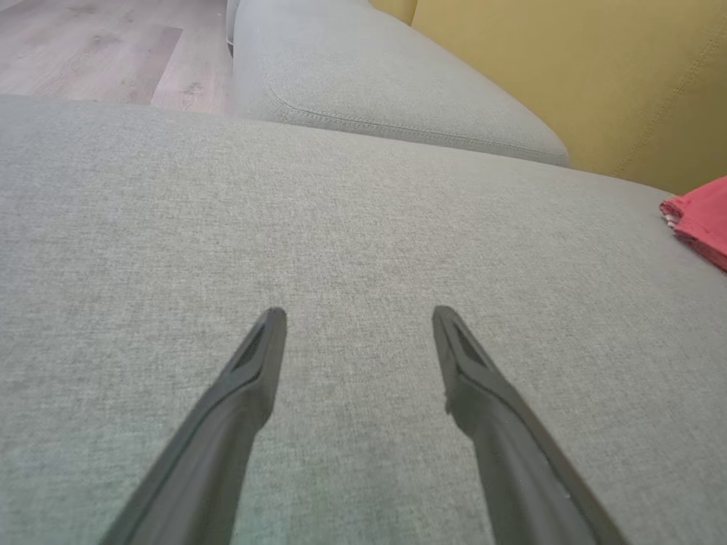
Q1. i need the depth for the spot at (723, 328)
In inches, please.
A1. 9.4 inches

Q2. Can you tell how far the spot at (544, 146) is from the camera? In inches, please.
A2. 24.8 inches

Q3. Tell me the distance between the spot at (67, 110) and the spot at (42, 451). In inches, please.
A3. 9.9 inches

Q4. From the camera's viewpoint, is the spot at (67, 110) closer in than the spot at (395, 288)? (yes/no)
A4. no

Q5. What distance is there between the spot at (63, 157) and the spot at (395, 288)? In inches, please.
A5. 7.8 inches

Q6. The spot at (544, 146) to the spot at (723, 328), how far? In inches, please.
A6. 18.4 inches

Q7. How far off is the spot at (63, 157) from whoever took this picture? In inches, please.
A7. 7.9 inches

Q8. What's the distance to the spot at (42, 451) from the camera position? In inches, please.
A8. 3.9 inches

